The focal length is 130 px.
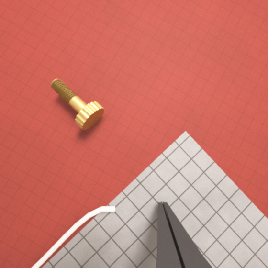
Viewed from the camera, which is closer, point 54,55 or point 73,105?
point 73,105

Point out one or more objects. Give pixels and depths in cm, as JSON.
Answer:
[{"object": "bolt", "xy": [86, 113], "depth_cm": 11.5}]

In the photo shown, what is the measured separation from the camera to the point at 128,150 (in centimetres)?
14.2

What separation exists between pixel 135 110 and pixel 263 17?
0.19 m

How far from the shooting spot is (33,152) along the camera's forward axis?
13.8cm

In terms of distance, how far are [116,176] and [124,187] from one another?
0.045ft

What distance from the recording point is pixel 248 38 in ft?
0.52

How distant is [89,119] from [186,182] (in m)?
0.12

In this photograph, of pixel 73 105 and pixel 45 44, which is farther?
pixel 45 44

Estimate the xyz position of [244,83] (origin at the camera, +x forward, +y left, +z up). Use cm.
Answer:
(15.4, -12.8, 5.9)

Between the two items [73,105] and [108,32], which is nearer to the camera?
[73,105]

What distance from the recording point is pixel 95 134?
14.2 centimetres

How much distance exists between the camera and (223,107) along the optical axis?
15.0 cm

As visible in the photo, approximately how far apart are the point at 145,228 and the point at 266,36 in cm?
26.1

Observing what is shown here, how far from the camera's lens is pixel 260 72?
0.511ft

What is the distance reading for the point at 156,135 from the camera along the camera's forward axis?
14.5 centimetres

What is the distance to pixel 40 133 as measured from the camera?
14.0cm

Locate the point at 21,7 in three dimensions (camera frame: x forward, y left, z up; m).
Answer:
(0.150, 0.127, 0.142)
